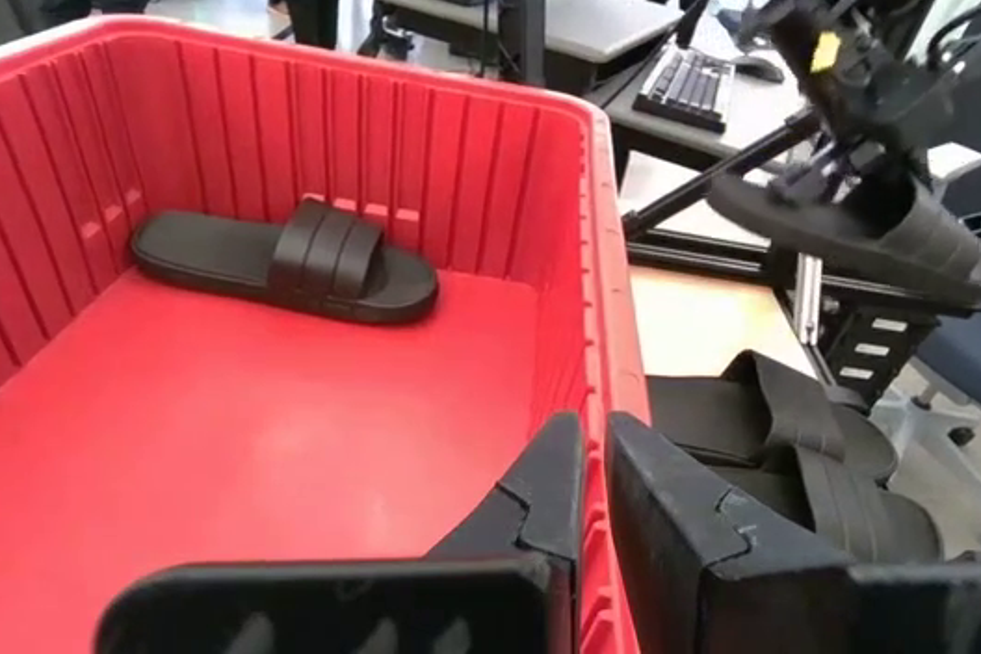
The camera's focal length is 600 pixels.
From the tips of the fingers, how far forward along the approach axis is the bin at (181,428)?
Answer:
28.4 cm
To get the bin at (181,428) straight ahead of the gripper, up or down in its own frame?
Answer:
down
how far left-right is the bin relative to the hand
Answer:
left: 27.0 cm
